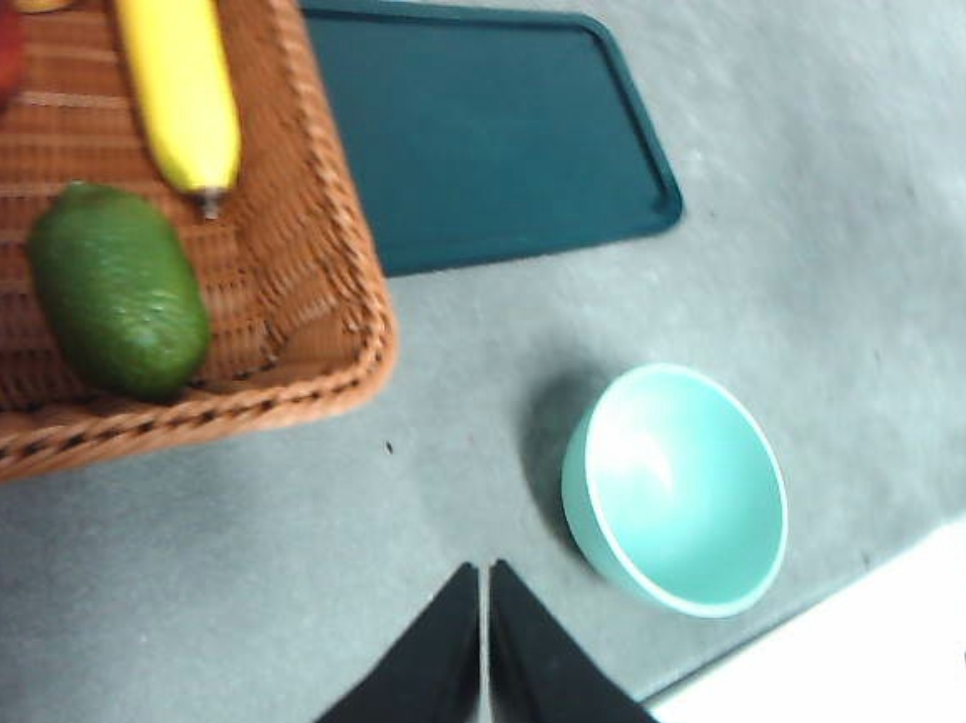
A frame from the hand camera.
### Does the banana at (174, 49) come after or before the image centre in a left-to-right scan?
before

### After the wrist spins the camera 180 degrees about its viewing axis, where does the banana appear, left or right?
right

